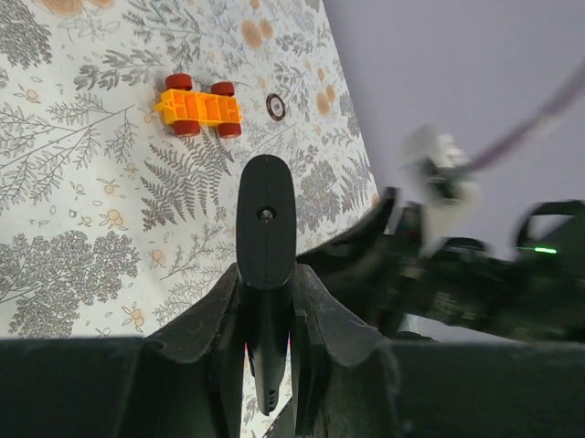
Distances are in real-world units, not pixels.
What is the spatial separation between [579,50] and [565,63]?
2.1cm

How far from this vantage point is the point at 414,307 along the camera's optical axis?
10.67 inches

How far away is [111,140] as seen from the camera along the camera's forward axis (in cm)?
36.4

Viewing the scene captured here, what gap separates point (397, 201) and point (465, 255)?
0.062 m

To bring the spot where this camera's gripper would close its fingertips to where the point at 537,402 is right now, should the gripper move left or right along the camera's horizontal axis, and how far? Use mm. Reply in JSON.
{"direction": "right", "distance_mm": 27}

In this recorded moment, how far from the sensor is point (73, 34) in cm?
34.5

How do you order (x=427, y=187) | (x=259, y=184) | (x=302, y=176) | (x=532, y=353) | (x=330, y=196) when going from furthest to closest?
(x=330, y=196) → (x=302, y=176) → (x=427, y=187) → (x=259, y=184) → (x=532, y=353)

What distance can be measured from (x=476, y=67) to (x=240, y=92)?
41.3 centimetres

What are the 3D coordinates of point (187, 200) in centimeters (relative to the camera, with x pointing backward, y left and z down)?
(-42.9, 11.5, -2.1)

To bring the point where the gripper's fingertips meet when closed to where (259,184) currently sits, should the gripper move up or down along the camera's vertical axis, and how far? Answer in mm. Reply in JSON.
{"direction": "up", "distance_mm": 29}

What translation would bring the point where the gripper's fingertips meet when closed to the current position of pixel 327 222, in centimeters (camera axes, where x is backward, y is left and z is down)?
(-50.5, -6.5, -1.5)

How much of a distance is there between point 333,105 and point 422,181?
49.8cm

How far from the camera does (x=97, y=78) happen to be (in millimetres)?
359

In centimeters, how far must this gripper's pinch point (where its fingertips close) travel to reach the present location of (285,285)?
5.8

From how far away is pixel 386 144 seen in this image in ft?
2.616

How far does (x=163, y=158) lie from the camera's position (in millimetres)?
408

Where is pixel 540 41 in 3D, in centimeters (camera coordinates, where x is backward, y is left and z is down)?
(-60.7, -37.7, -27.0)

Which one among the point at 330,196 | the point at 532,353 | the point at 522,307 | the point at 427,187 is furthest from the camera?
the point at 330,196

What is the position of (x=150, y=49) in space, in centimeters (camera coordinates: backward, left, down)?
(-40.9, 15.0, -17.9)

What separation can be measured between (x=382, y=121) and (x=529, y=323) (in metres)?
0.579

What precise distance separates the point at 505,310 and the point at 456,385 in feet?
0.907

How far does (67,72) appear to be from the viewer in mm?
337

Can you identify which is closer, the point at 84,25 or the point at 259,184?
the point at 259,184

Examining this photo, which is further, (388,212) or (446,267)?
(388,212)

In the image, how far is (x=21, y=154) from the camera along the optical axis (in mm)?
301

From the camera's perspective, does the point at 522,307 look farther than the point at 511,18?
No

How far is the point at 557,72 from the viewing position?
612 millimetres
